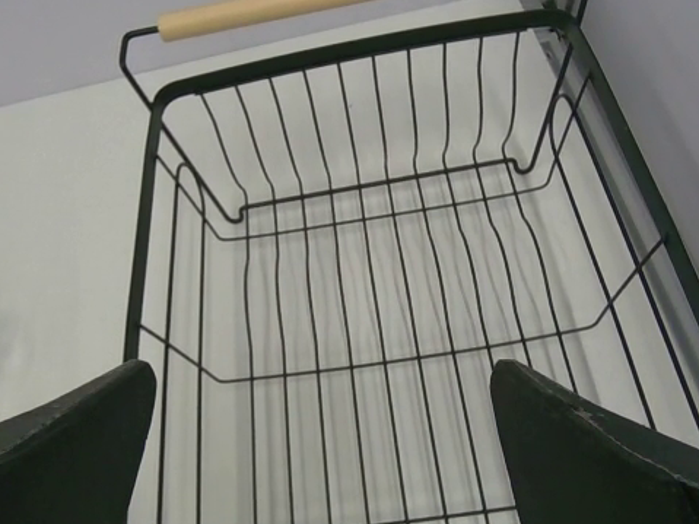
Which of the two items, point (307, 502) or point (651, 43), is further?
point (651, 43)

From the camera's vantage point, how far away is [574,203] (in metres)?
0.490

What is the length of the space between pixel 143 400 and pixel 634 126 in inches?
22.57

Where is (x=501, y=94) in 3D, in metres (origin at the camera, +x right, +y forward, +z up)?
(0.148, 0.571, 0.163)

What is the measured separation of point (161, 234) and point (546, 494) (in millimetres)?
497

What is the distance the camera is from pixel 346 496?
0.408m

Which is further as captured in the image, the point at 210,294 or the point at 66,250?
the point at 66,250

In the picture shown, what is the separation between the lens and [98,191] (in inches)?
23.12

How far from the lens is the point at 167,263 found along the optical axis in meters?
0.531

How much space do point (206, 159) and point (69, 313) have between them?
0.201 metres

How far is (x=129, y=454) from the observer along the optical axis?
5.10 inches

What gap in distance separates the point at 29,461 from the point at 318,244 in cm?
43.1

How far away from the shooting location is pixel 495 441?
413 millimetres

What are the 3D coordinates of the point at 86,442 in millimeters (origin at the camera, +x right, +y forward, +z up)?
(-51, 108, -35)

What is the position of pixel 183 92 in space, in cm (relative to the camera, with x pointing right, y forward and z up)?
(-12.2, 42.3, 12.4)

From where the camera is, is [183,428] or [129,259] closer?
[183,428]

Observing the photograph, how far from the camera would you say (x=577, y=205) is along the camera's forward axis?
0.497m

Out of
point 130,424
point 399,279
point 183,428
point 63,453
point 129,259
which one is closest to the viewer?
point 63,453

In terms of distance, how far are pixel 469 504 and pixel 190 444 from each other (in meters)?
0.218

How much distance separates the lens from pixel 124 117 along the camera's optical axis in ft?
2.088

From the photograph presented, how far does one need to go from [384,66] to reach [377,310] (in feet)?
0.923

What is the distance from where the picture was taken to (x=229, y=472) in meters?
0.428

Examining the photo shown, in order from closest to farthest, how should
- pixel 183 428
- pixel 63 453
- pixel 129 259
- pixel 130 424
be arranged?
1. pixel 63 453
2. pixel 130 424
3. pixel 183 428
4. pixel 129 259
